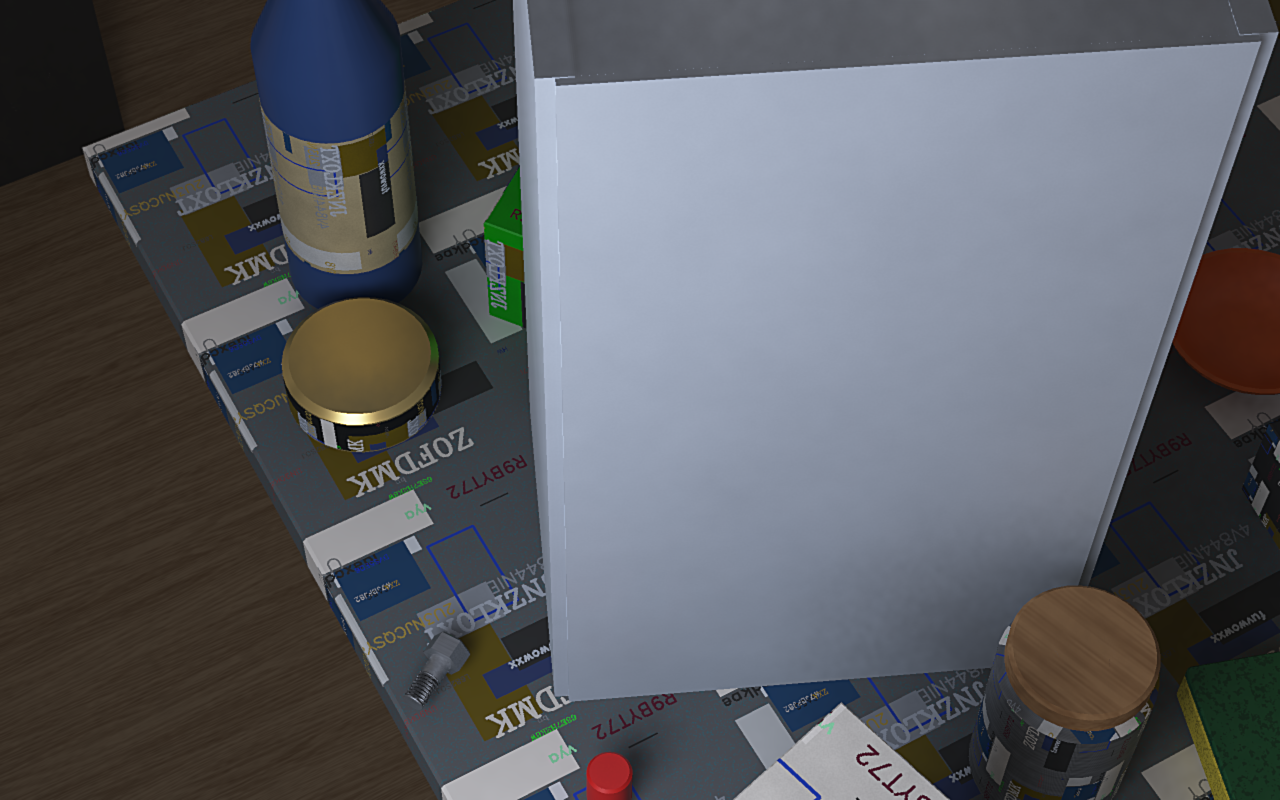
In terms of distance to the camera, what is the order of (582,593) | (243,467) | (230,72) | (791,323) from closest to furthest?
(791,323)
(582,593)
(243,467)
(230,72)

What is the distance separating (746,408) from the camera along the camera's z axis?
0.993 meters

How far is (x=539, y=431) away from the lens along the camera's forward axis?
111.5cm

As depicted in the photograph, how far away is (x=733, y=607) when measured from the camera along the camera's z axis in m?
1.135

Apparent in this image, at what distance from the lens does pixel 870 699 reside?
1202mm

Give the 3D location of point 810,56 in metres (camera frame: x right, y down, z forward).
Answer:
(0.060, -0.120, 0.825)

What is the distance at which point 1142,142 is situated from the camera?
2.863 feet

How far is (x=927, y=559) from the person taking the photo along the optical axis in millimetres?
1114

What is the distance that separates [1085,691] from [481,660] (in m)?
0.317

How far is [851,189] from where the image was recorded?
0.879 meters

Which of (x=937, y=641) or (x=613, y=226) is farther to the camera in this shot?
(x=937, y=641)

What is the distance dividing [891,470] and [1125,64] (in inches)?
10.44

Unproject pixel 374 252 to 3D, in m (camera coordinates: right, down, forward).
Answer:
(-0.145, -0.081, 1.291)

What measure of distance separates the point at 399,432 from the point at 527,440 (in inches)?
2.77

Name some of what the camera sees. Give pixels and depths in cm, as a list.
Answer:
- jar (1065, 698): 106.8 cm
- bolt (438, 665): 119.3 cm

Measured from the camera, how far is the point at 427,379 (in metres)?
1.270

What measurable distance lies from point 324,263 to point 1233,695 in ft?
1.749

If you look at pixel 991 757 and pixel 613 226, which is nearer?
pixel 613 226
